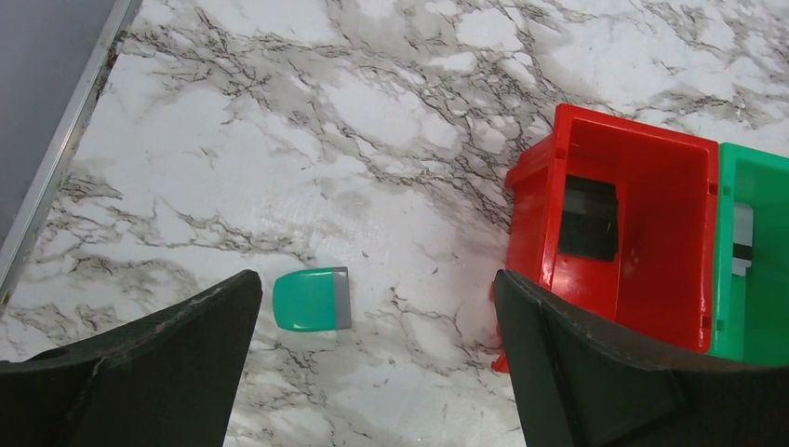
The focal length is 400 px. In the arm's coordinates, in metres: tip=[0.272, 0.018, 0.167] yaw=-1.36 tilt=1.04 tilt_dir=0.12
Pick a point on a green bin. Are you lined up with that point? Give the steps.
Green bin: pixel (752, 265)
Spot straight below the gripper: (356, 287)
Offset right in the image ≈ 0.340 m
Offset up in the image ≈ 0.016 m
Image right, in the arm's axes = (cos(yaw), sin(yaw)) = (cos(-1.36), sin(-1.36)) = (0.209, -0.978)
Image up, in the arm's axes = (-sin(yaw), cos(yaw)) = (0.978, 0.209)
Move = offset right × image right + offset up × image up = 0.340 × (0.209, -0.978) + 0.016 × (0.978, 0.209) = (0.087, -0.329) m
Target = tip + move = (0.272, 0.018) + (0.087, -0.329) = (0.359, -0.311) m
Length of the move = √(0.087² + (-0.329)²) = 0.340 m
Lined up (within 0.02 m)? 0.340 ≥ 0.02, so no
